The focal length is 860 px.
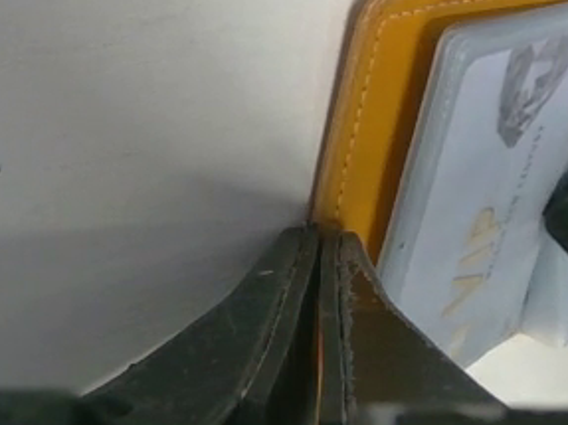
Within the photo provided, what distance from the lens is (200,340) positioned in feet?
0.312

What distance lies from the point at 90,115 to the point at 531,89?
84 millimetres

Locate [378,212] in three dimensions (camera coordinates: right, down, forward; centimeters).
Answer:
(1.7, 0.0, 15.5)

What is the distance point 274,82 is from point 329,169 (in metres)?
0.022

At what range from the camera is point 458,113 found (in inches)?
5.69

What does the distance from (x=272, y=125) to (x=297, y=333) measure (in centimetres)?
4.0

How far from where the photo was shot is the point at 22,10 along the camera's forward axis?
0.098 meters

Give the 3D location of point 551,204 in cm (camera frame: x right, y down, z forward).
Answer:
(5.9, -0.2, 18.4)

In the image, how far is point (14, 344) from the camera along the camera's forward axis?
12.6cm

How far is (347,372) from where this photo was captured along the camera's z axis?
0.084 meters

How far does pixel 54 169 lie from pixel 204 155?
0.075ft

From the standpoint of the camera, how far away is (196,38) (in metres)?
0.114

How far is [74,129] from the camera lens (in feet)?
0.363

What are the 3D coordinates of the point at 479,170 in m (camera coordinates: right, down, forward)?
(0.037, -0.008, 0.159)

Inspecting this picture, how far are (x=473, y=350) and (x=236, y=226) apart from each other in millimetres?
86

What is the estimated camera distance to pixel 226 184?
0.133 metres

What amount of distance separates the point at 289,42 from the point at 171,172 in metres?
0.025

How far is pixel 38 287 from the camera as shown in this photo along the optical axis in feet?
0.401
